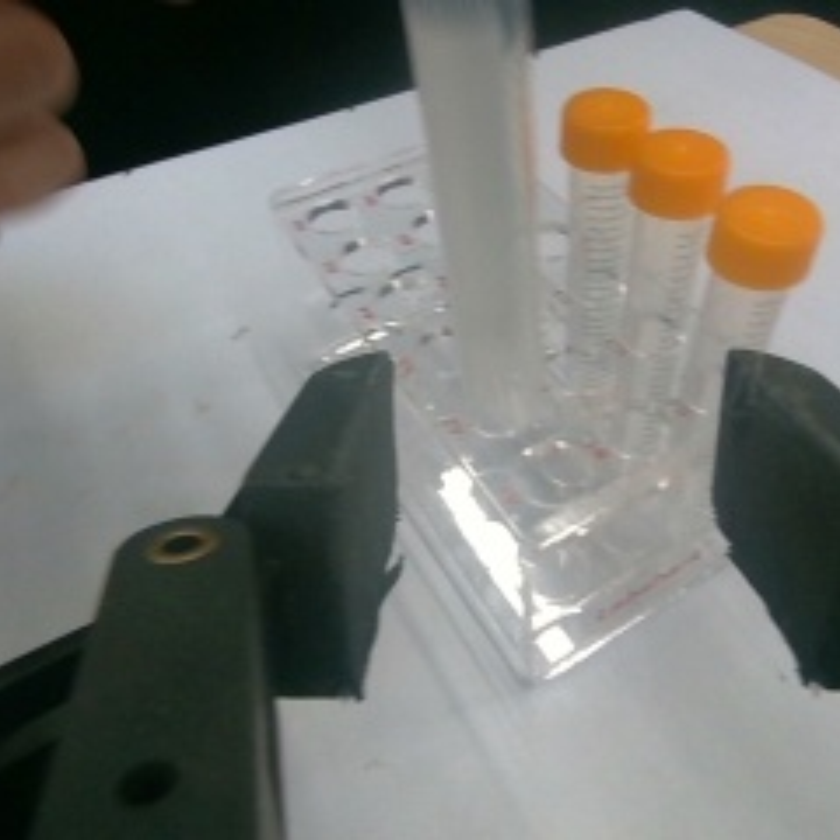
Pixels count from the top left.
the orange cap at (768, 218) - width	1.9 cm.
